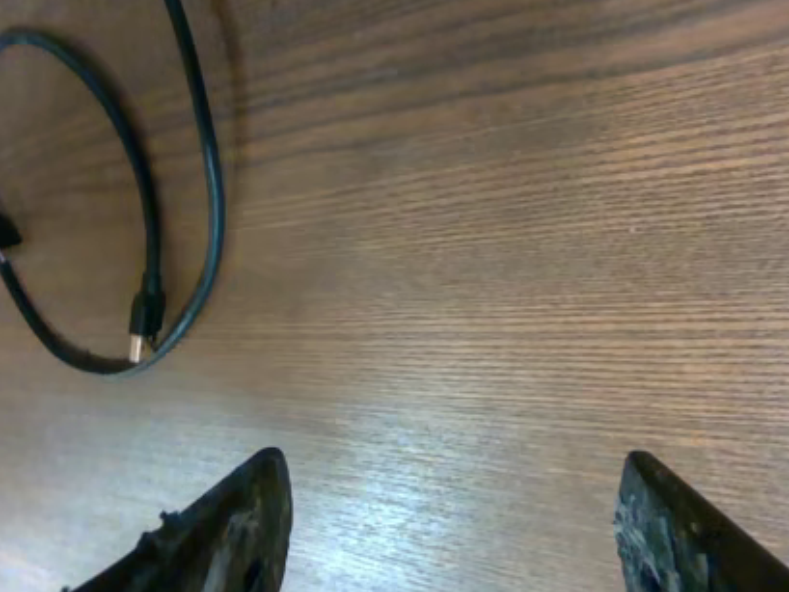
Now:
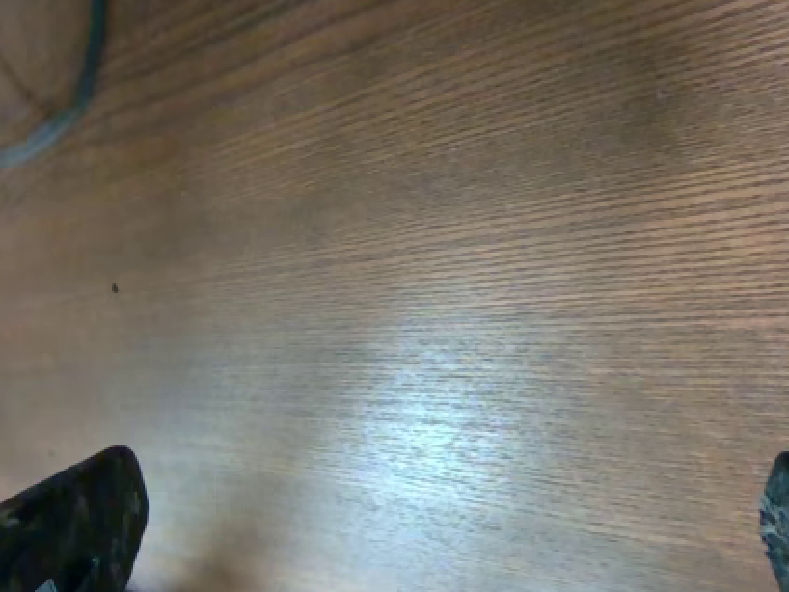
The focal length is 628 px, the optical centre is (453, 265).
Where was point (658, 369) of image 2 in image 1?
[610, 475]
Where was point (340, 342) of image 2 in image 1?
[306, 413]
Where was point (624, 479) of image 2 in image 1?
[569, 576]
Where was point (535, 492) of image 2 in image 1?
[481, 581]
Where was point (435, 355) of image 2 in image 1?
[398, 438]
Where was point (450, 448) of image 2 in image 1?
[402, 529]
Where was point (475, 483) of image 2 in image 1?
[423, 566]
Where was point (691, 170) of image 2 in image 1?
[655, 300]
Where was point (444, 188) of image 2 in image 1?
[427, 283]
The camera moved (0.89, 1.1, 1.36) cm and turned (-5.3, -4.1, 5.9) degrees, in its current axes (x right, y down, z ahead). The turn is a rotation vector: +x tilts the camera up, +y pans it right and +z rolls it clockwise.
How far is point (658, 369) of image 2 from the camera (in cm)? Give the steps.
Same point in image 1: (610, 475)
Lens distortion: small
With the camera's turn undone = (610, 475) rotated by (5.3, 4.1, -5.9) degrees = (672, 397)
Shift in y = 397 - 369 = 28 px
Pixels from centre = 397 - 265 = 132 px
Depth = (focal length * move down - pixels from centre * move ahead) / shift = (628 * 1.1 - 132 * 1.36) / 28 = (690.8 - 179.52) / 28 = 511.28 / 28 = 18.3 cm
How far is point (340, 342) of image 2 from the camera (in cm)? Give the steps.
Same point in image 1: (306, 413)
Lens distortion: small
With the camera's turn undone = (306, 413) rotated by (5.3, 4.1, -5.9) degrees = (367, 363)
Shift in x = 367 - 340 = 27 px
Pixels from centre = 367 - 453 = -86 px
Depth = (focal length * move right - pixels from centre * move ahead) / shift = (628 * 0.89 - (-86) * 1.36) / 27 = (558.92 - (-116.96)) / 27 = 675.88 / 27 = 25.0 cm
